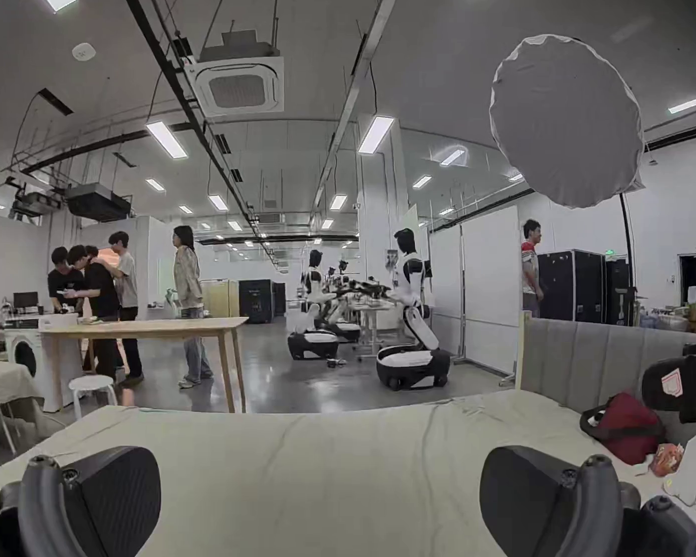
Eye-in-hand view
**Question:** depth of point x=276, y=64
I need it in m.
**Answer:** Looks like 2.37 m.

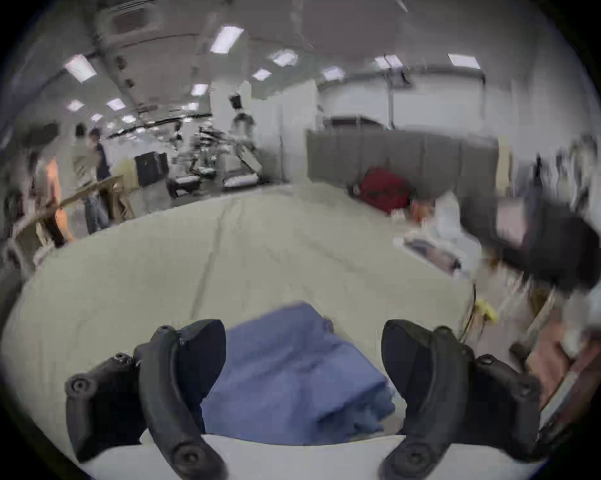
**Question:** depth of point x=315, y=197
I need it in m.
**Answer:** Looks like 0.95 m.

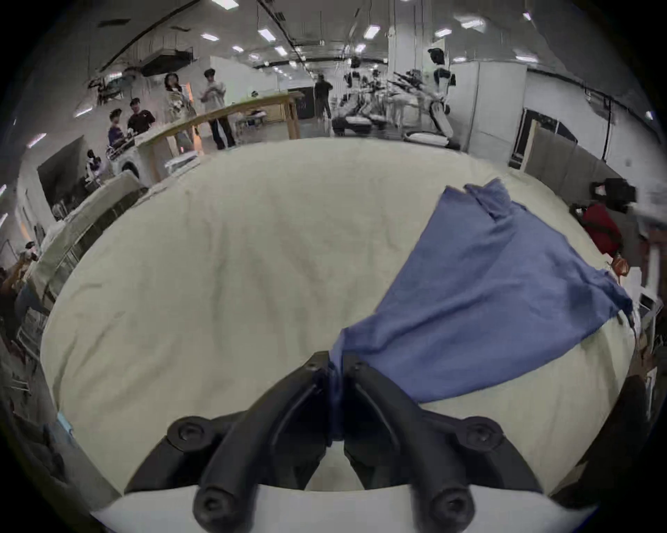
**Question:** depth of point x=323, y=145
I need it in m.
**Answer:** Looks like 0.68 m.

